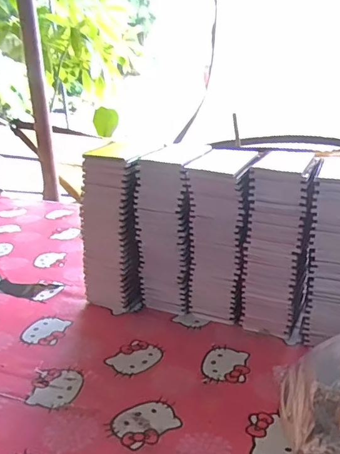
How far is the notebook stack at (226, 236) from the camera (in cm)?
81.3
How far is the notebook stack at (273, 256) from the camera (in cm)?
79.8
